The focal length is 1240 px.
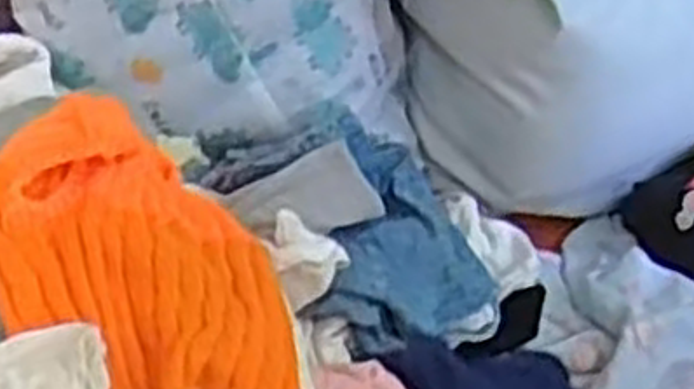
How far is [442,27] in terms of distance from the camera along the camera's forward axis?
1.143 metres

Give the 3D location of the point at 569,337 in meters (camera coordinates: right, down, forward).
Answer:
(0.199, 0.129, 1.103)

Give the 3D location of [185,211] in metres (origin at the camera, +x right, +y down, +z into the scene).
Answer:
(-0.114, 0.012, 0.917)

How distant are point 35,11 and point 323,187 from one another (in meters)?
0.300

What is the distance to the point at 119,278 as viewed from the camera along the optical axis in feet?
2.770

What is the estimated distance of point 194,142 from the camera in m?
1.107

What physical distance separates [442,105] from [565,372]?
296 mm

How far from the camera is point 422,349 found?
94.4cm

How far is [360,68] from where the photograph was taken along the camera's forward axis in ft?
3.779

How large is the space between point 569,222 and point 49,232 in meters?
0.570

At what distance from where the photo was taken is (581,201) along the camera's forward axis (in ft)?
4.000

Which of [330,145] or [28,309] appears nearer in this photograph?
[28,309]

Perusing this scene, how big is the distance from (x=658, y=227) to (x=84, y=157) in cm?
53.7

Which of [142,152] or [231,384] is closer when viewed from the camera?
[231,384]

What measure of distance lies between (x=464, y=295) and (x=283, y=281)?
0.590 feet

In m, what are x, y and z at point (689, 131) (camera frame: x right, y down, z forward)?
(0.344, -0.062, 1.213)

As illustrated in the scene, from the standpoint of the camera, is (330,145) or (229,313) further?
(330,145)

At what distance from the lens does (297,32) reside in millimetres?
1121

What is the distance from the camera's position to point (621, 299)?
3.546 feet

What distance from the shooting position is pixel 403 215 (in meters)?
1.031

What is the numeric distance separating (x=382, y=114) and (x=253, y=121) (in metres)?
0.136
